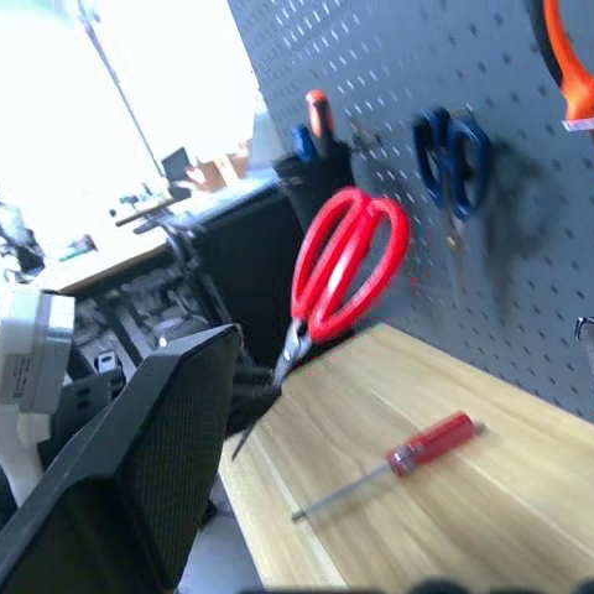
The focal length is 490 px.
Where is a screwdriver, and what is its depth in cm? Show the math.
Location: (454, 430)
Endpoints: (295, 521), (470, 420)
Apparent size = sqrt((470 - 295)^2 + (521 - 420)^2) = 202 px
Physical size ≈ 17.9 cm
Distance from the camera = focal length * physical size / apparent size = 490 * 17.9 / 202 = 43.4 cm
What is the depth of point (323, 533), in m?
0.403
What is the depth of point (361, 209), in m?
0.280
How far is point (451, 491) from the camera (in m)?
0.396
